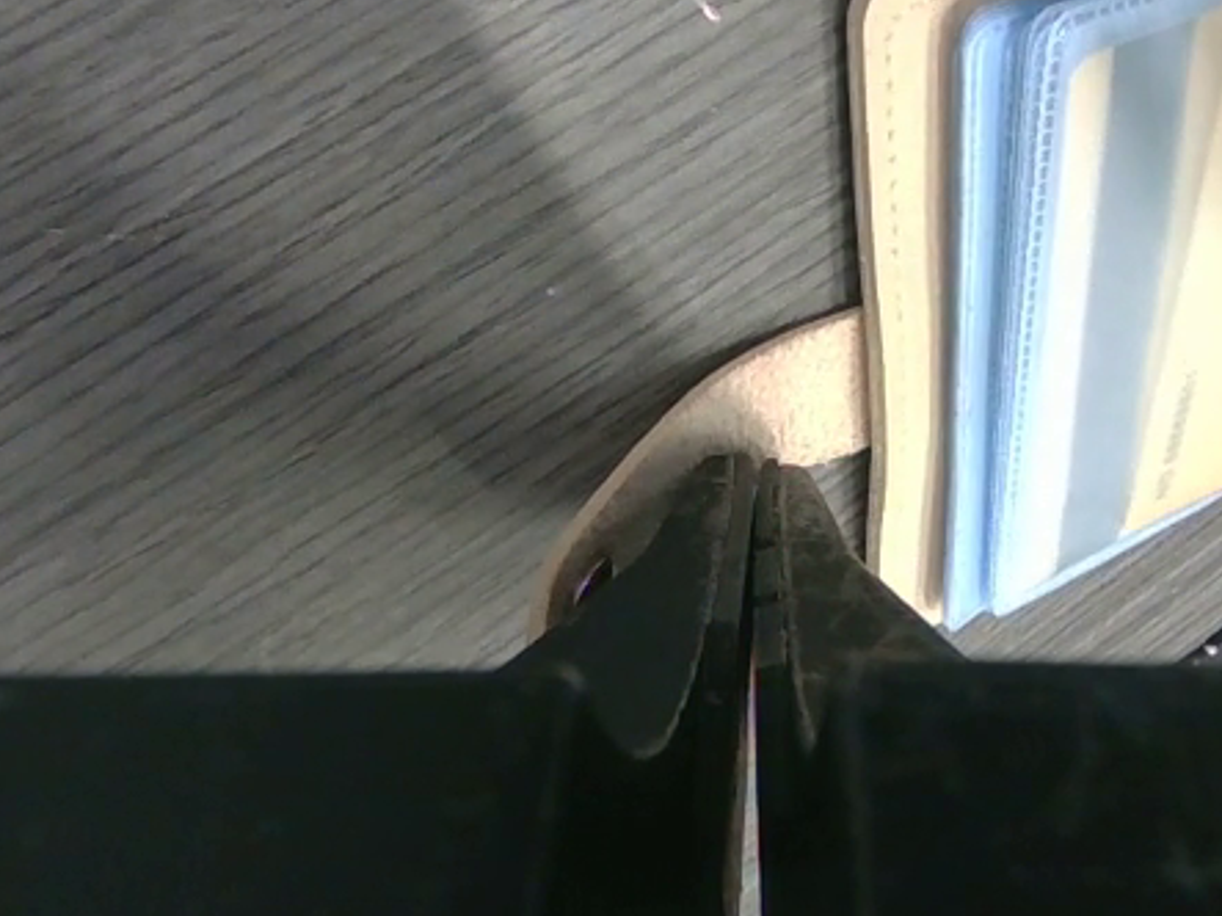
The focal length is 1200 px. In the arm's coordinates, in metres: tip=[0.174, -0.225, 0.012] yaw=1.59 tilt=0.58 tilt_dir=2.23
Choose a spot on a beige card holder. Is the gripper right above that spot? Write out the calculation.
Beige card holder: at (837, 387)
Going straight down, the gripper lands at: (733, 471)
Gap right in the image ≈ 0.014 m
Gap up in the image ≈ 0.010 m
Image right, in the arm's axes = (cos(yaw), sin(yaw)) = (cos(1.59), sin(1.59)) = (-0.019, 1.000)
Image up, in the arm's axes = (-sin(yaw), cos(yaw)) = (-1.000, -0.019)
Move = gap right * image right + gap up * image up = 0.014 * (-0.019, 1.000) + 0.010 * (-1.000, -0.019) = (-0.010, 0.014) m
Target = tip + move = (0.174, -0.225) + (-0.010, 0.014) = (0.164, -0.211) m
Length of the move = sqrt((-0.010)^2 + 0.014^2) = 0.017 m
Lined up (within 0.02 m)? 0.017 < 0.02, so yes
